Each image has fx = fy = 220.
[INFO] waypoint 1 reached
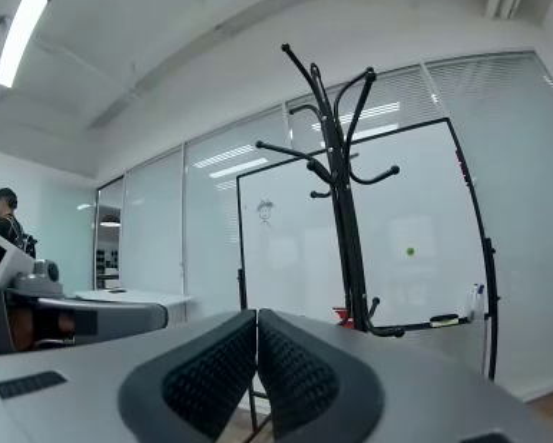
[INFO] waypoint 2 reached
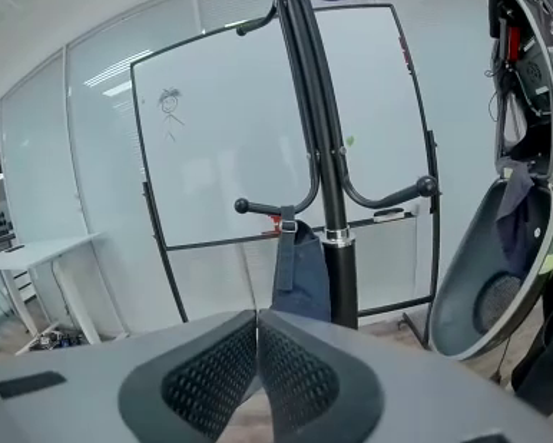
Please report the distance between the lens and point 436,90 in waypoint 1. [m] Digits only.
1.15

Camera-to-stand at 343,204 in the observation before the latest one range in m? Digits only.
0.47

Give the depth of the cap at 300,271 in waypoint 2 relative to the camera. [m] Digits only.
0.29

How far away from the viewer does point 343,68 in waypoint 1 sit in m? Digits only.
1.41

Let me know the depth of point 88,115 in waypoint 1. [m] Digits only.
2.41

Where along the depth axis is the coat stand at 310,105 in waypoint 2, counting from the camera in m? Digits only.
0.26

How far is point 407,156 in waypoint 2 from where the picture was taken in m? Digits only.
0.75

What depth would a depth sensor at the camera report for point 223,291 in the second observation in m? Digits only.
1.30

